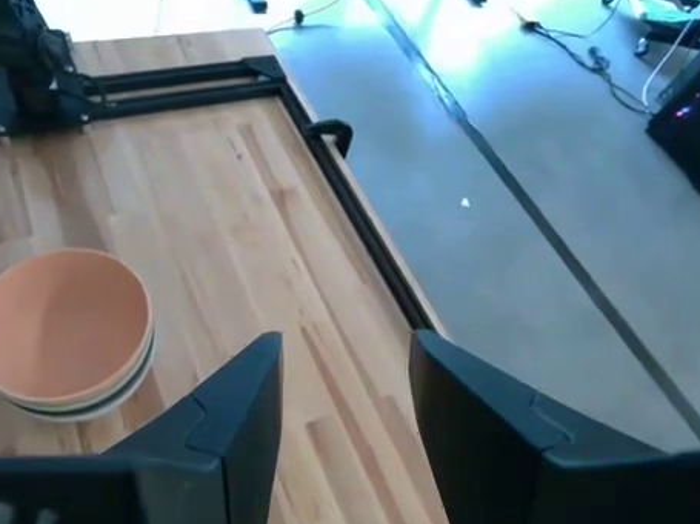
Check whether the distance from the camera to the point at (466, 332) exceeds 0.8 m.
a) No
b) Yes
b
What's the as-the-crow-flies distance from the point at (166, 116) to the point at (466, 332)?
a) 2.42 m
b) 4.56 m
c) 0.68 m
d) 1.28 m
d
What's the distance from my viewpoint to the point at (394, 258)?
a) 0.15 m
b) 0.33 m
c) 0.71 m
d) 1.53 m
c
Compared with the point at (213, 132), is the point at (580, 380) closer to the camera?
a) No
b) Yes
a
